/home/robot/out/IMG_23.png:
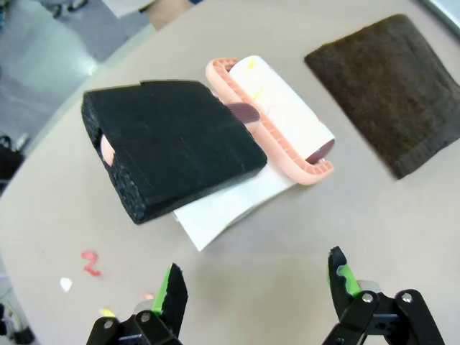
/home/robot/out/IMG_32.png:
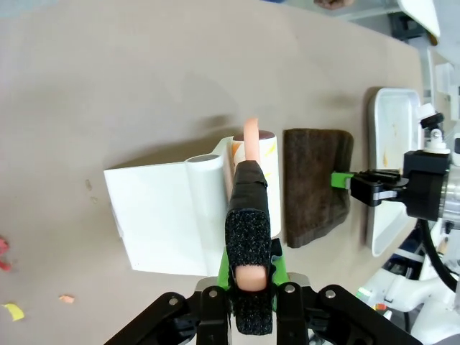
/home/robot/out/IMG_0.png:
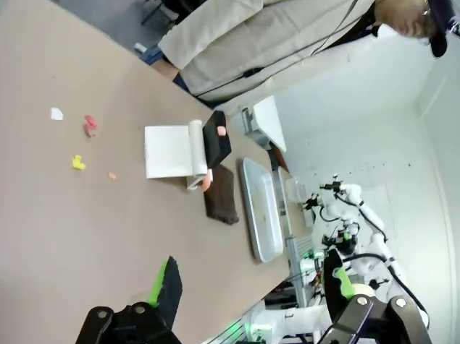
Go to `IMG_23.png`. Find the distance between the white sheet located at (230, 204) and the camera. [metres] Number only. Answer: 0.158
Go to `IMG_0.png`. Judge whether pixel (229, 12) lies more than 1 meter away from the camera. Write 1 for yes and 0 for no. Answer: 0
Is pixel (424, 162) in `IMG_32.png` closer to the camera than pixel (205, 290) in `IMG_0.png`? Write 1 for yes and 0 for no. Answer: 1
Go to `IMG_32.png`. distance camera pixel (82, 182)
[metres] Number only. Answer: 0.199
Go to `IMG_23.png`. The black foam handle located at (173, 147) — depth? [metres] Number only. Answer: 0.121
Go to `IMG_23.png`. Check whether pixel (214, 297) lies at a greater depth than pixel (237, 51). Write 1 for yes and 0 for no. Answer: 0
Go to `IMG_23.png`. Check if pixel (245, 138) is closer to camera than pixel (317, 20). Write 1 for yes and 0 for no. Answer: 1
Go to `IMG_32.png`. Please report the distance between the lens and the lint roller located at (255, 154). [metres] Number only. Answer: 0.168
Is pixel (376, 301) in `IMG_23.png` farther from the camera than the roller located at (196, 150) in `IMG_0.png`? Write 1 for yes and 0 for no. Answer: 0
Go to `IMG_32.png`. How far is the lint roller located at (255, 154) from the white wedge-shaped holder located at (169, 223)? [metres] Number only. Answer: 0.093
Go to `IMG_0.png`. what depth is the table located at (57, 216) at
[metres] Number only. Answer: 0.278
